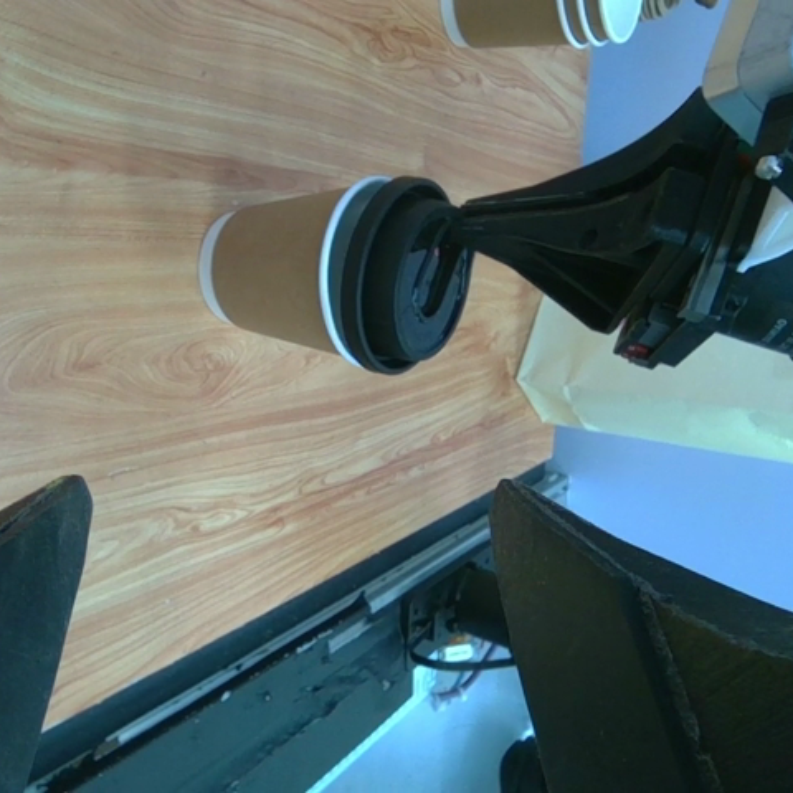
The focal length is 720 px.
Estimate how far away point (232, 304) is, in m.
0.360
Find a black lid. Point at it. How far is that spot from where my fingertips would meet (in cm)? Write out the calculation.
Where the fingertips would meet: at (288, 491), depth ~ 14.9 cm
Black lid: at (407, 271), depth ~ 29.9 cm
Forward = object depth - fingertip depth = 29.9 - 14.9 = 15.0 cm
Right of the fingertips ~ 4.9 cm
Down from the fingertips ~ -7.3 cm
Total distance = sqrt(forward**2 + right**2 + down**2) = sqrt(15.0**2 + 4.9**2 + (-7.3)**2) = 17.4 cm
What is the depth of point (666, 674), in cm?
7.8
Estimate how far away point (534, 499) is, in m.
0.126
